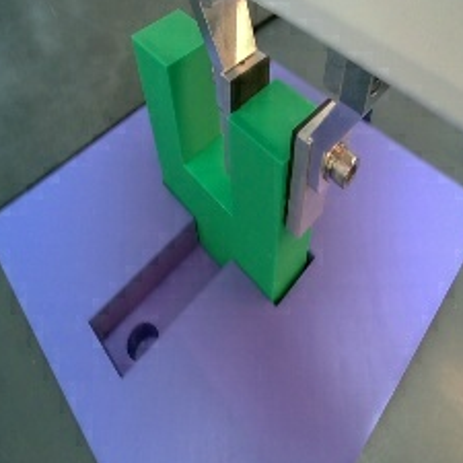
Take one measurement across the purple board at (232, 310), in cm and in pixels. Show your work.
Actual size: about 23.8 cm
Opposite edges: (23, 198), (389, 395)
Size in pixels = sqrt((389 - 23)^2 + (395 - 198)^2) = 416 px
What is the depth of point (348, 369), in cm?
15.6
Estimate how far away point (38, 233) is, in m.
0.200
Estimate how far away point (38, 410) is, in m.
0.203
